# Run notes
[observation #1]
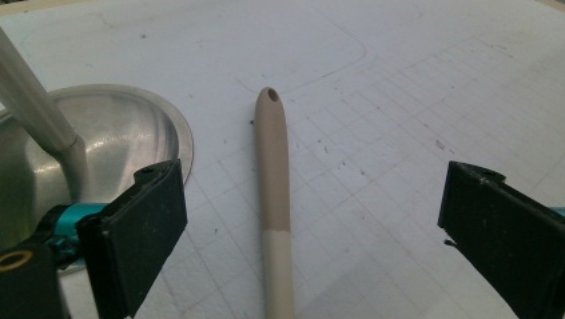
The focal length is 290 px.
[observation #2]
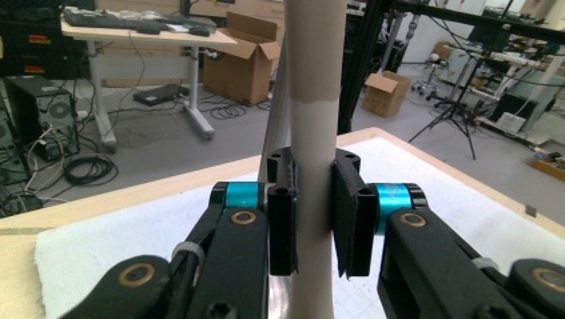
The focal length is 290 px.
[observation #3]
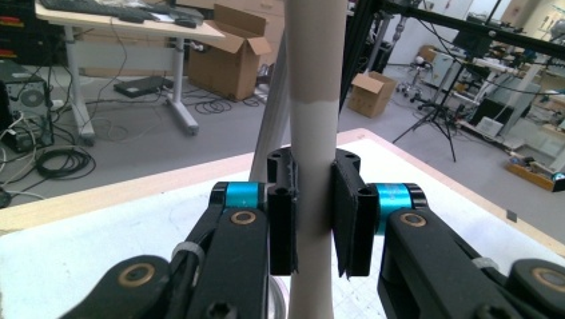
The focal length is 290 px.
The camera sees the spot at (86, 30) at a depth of 164 centimetres.
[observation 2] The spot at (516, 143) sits 322 centimetres from the camera.
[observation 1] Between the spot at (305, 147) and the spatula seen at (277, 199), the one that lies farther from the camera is the spot at (305, 147).
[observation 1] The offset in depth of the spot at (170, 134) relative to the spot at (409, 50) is -11 centimetres.
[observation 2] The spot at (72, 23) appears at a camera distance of 131 centimetres.
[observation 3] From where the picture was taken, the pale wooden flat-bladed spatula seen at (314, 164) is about 9 centimetres away.
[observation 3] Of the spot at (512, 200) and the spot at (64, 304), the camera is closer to the spot at (64, 304).
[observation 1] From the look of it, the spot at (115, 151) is 18 centimetres from the camera.
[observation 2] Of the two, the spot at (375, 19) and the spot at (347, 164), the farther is the spot at (375, 19).
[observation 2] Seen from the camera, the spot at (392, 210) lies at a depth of 8 centimetres.
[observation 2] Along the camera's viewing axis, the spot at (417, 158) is 79 centimetres out.
